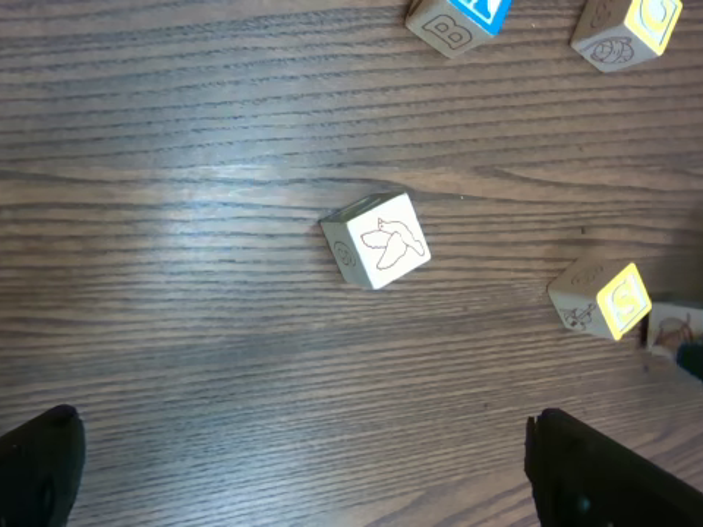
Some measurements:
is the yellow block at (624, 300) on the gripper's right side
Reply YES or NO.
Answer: YES
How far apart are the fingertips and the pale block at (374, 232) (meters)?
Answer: It measures 0.107 meters.
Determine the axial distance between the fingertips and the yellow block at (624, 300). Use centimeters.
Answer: 13.3 centimeters forward.
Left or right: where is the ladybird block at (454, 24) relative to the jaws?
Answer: That's right.
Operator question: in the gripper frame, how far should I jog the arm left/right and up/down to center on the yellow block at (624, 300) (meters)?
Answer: The gripper should go 0.161 meters right and 0.047 meters down.
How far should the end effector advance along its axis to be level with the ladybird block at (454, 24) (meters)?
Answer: 0.154 meters in the pointing direction.
